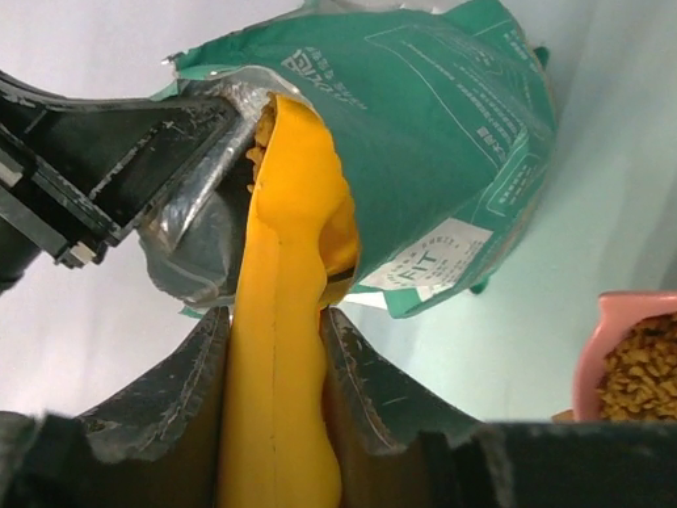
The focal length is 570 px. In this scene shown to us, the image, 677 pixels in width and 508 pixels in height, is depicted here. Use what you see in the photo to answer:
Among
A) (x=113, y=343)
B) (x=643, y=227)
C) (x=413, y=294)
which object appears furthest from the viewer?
(x=113, y=343)

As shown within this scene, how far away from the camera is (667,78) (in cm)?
39.5

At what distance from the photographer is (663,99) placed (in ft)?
1.30

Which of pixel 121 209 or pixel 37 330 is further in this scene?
pixel 37 330

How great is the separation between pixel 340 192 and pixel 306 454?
88 millimetres

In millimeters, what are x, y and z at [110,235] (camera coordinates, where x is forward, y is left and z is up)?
(248, 104, 8)

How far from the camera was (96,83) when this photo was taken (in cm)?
67.3

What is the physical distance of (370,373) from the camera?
9.9cm

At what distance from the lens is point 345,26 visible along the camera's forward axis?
259 mm

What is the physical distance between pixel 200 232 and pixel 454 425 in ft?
0.58

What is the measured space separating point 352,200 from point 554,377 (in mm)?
326

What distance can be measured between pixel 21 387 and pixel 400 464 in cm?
83.5

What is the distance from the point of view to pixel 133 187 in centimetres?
25.5

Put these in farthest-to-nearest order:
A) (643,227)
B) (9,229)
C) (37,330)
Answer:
1. (37,330)
2. (643,227)
3. (9,229)

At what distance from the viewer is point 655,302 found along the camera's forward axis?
325mm

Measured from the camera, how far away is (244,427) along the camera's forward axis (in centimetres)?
10.0

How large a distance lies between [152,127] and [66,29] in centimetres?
50.0

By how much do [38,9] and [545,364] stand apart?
646 millimetres

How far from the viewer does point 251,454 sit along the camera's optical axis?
0.316ft

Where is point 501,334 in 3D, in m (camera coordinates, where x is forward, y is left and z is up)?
(0.482, -0.133, -0.066)

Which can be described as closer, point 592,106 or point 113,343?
point 592,106

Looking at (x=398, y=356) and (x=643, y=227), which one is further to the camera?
(x=398, y=356)

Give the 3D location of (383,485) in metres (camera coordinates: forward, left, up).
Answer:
(0.060, -0.005, -0.024)
